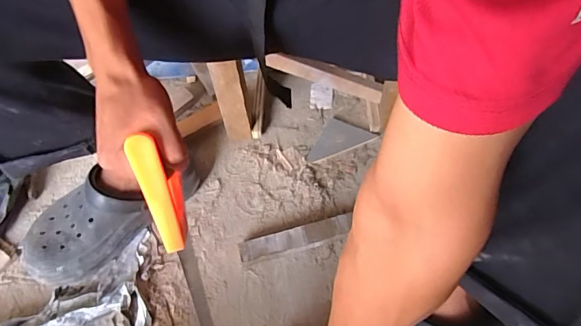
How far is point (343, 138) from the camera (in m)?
0.69
